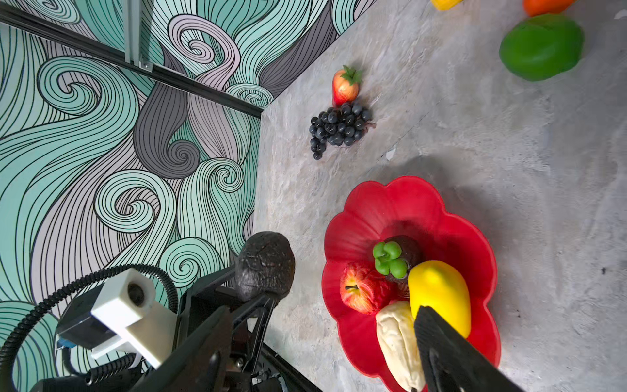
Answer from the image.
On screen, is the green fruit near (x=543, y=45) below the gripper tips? No.
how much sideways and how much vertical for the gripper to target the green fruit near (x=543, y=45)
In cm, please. 20.5 centimeters to the right and 11.0 centimeters up.
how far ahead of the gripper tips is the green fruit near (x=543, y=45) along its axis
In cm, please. It's 17.4 centimeters.
